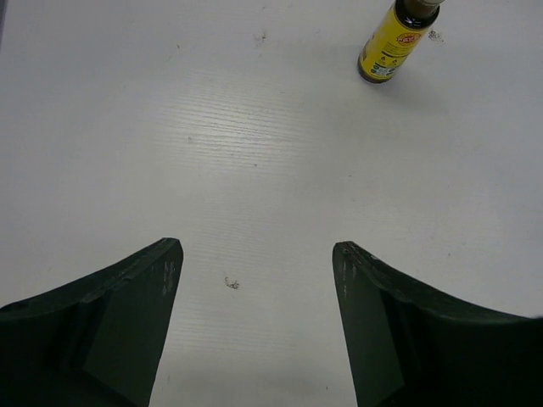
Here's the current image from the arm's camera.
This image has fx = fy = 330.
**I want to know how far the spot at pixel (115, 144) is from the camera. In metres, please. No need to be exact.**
0.35 metres

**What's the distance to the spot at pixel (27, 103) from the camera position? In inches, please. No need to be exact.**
14 inches

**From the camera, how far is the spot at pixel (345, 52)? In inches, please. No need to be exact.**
14 inches

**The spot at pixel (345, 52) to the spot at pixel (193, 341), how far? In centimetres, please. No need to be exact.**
35 centimetres

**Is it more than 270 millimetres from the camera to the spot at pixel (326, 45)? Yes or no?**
yes

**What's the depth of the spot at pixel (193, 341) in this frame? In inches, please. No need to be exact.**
13 inches

